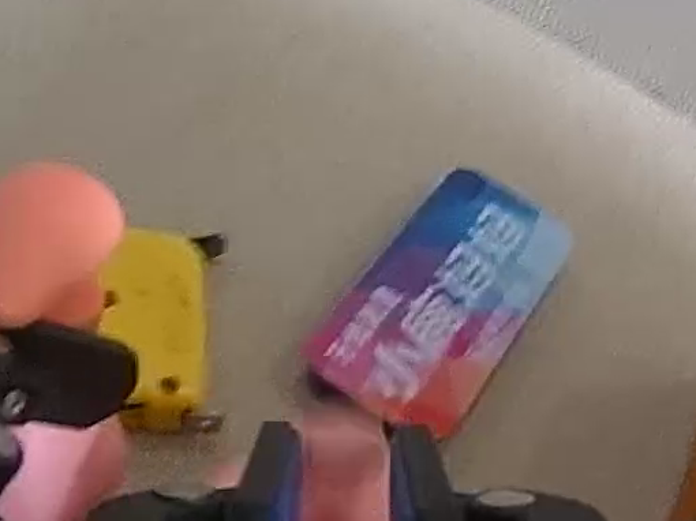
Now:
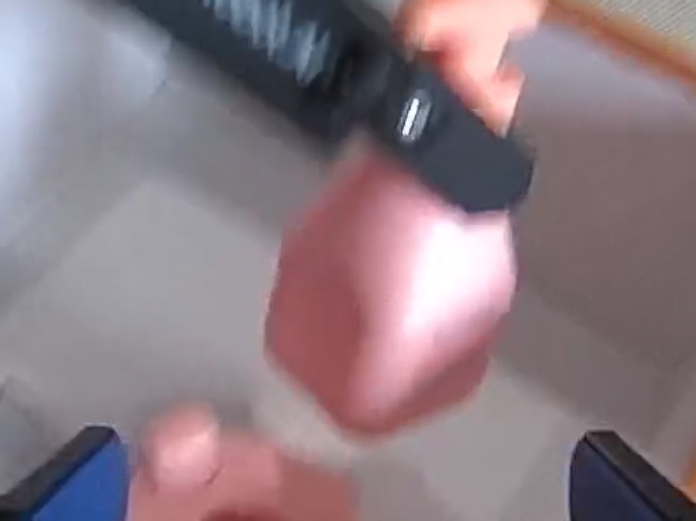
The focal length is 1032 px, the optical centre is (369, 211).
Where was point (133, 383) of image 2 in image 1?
out of view
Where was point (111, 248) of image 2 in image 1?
out of view
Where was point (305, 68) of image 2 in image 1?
moved
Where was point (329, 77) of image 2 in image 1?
moved
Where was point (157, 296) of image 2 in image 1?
out of view
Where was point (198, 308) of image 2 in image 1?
out of view
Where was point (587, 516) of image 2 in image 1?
on the gripper
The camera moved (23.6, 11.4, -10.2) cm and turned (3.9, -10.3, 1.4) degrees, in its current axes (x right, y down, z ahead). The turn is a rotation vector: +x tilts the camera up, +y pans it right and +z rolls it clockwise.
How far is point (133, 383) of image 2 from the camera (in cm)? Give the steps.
Same point in image 1: out of view, so can't triangulate
Depth by eye ~ 30.0 cm
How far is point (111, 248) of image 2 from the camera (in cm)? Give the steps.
Same point in image 1: out of view, so can't triangulate
Depth by eye ~ 33.2 cm
